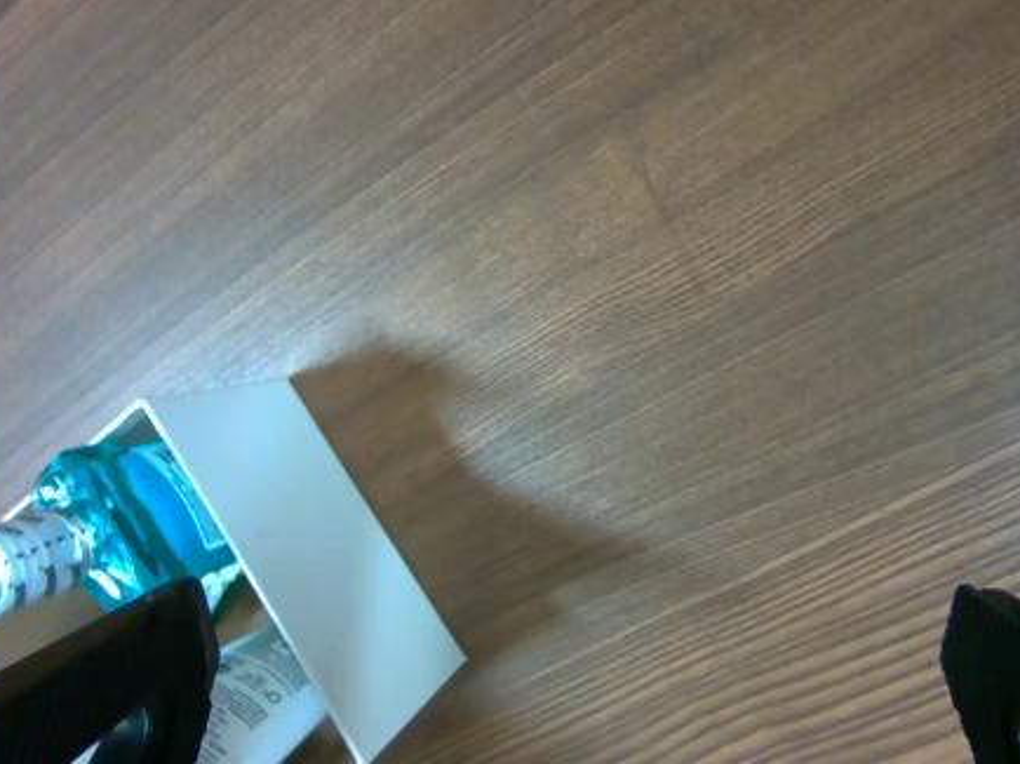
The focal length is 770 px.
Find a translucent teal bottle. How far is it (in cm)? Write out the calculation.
Position in the image: (118, 530)
Edge pixels: (87, 448), (93, 596)
Size in the image = sqrt((93 - 87)^2 + (596 - 448)^2) = 148 px
Physical size: about 6.0 cm
Distance = focal length * physical size / size in the image = 770 * 6.0 / 148 = 31.2 cm
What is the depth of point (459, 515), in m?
0.41
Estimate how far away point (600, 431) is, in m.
0.39
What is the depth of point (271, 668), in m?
0.33
